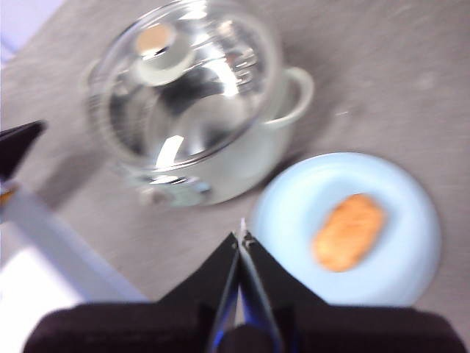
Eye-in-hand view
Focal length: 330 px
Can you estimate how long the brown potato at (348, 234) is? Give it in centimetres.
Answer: Approx. 8.8 centimetres
